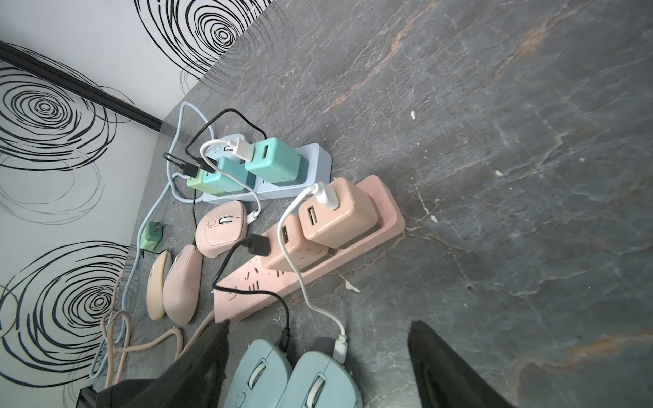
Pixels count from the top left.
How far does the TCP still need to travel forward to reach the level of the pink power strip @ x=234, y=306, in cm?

10.7 centimetres

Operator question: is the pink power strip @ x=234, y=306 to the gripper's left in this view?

yes

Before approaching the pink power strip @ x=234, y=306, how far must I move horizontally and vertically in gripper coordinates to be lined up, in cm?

left 9.1 centimetres, then down 11.2 centimetres

